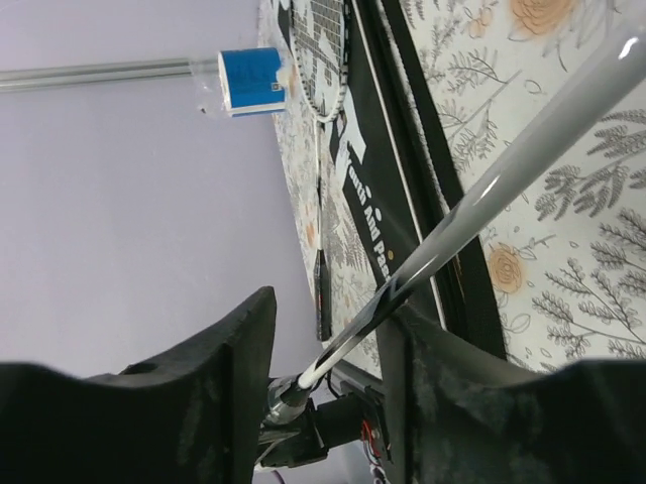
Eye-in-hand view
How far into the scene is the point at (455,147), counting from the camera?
~247 millimetres
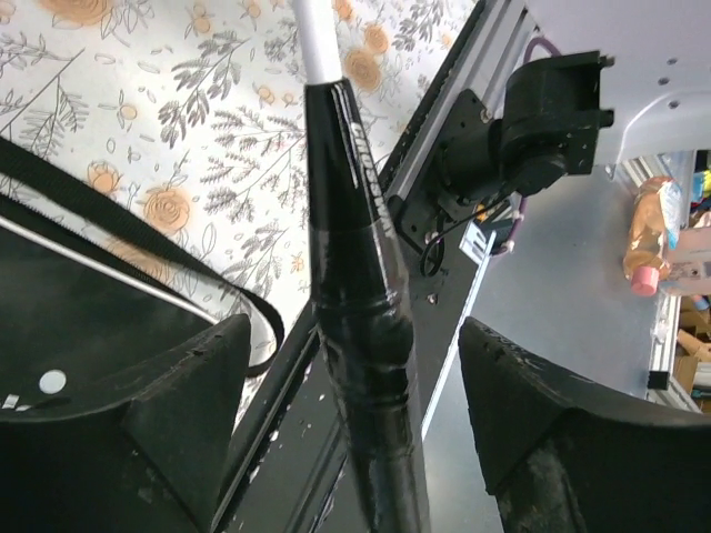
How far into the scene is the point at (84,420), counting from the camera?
~63 millimetres
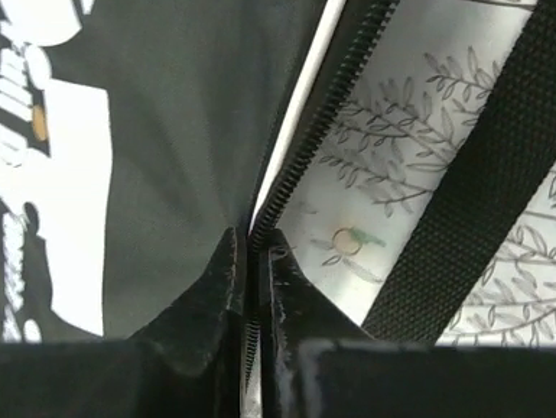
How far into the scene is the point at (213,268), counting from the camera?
~114 millimetres
